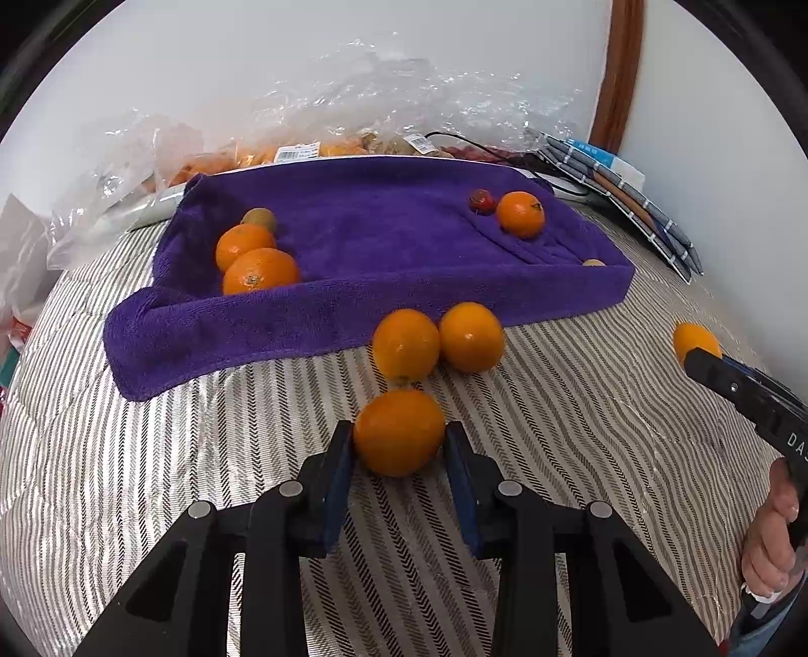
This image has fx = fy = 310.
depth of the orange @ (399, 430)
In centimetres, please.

Roughly 10 centimetres.

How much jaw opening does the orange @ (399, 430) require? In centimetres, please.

Approximately 3 centimetres.

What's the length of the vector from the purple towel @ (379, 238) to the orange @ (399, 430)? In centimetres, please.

My estimate is 16 centimetres.

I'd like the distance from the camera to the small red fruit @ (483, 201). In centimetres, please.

I'd say 26 centimetres.

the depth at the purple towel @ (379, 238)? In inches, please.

I'd say 9 inches.

